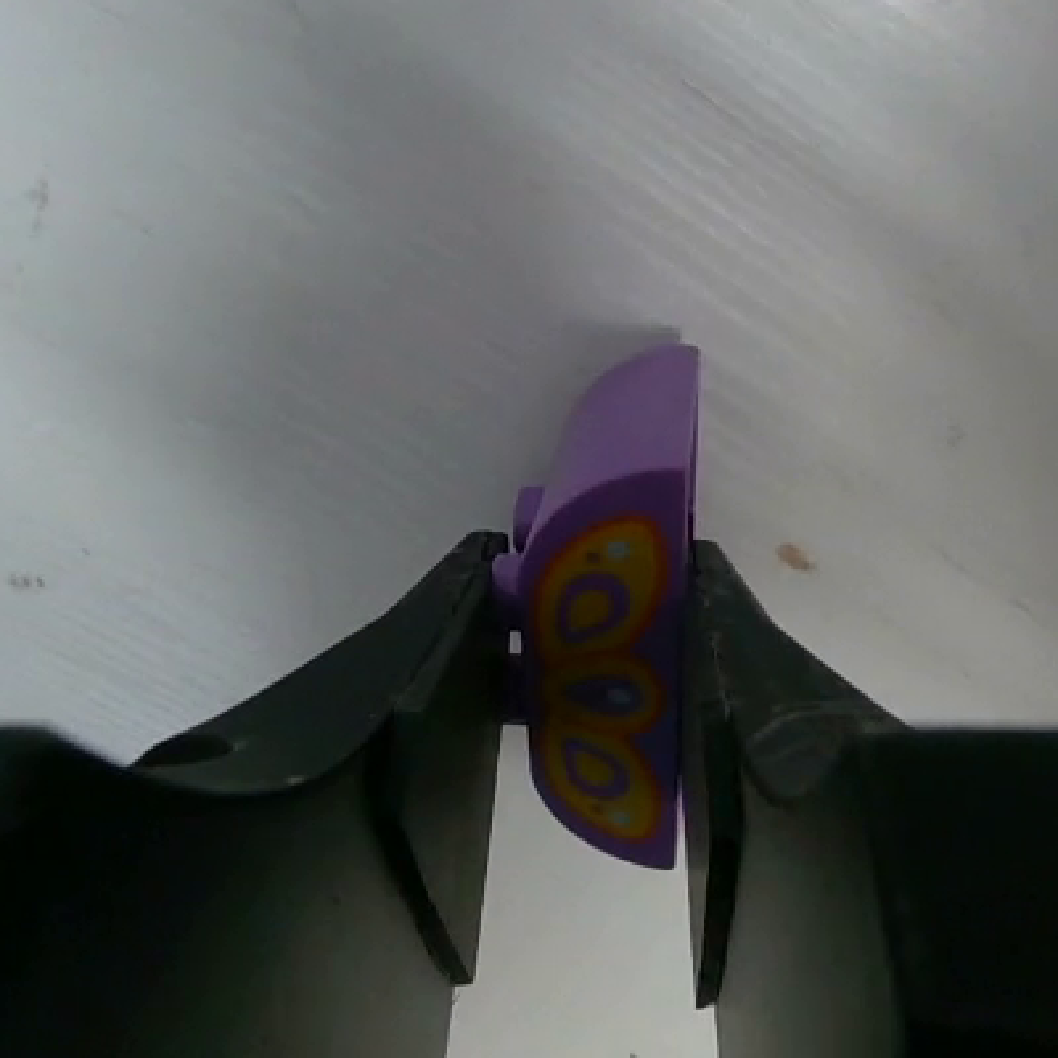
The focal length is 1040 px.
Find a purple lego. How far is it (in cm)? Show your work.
Location: (593, 575)
Edge pixels: (579, 836), (602, 376)
Size in the image = √((602 − 579)² + (836 − 376)²) = 461 px
Actual size ≈ 6.0 cm
Distance from the camera = focal length × actual size / size in the image = 1040 × 6.0 / 461 = 13.5 cm
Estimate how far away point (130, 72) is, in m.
0.126
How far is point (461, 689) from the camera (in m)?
0.100
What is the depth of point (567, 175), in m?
0.131
